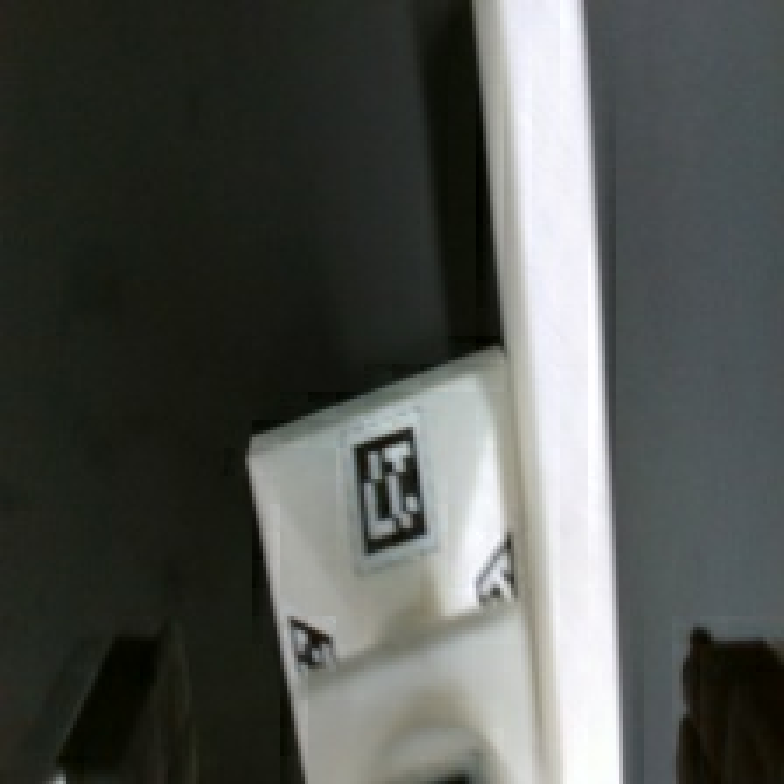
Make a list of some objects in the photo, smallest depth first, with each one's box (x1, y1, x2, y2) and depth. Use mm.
- long white bar: [476, 0, 623, 784]; 138 mm
- white plastic box: [248, 350, 536, 784]; 170 mm

